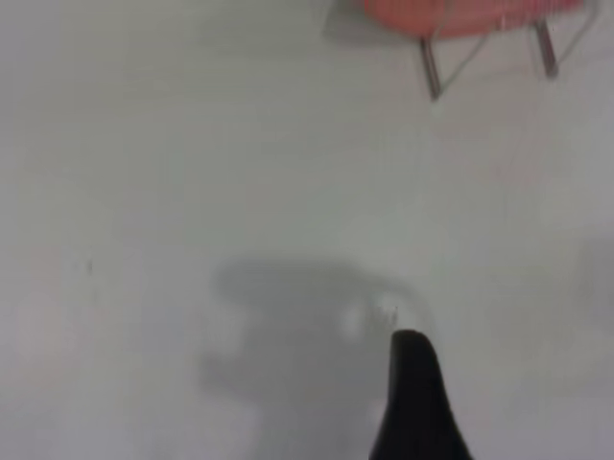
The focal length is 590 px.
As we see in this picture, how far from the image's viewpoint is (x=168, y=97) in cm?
42.7

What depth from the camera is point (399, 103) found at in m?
0.424

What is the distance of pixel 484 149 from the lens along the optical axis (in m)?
0.420

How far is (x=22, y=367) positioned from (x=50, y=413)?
0.123 feet

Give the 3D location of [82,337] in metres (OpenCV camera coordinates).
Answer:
(-0.162, 0.071, 0.414)

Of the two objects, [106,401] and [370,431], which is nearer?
[370,431]

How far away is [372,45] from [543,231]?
0.180 metres

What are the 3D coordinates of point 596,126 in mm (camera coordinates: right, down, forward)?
(200, -78, 419)

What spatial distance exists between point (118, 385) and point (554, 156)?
1.131 ft

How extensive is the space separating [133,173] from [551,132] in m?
0.298

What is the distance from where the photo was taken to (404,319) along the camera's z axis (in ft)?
1.349

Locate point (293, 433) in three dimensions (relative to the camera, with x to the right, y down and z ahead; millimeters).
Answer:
(-14, 136, 407)

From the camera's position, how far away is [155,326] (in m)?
0.414

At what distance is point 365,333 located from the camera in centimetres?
40.9

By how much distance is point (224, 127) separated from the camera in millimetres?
424

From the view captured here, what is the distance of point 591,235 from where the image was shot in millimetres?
413

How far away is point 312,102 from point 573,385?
26.9cm

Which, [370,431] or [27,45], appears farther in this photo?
[27,45]

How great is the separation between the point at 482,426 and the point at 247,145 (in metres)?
0.256

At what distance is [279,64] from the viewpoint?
42.7 cm
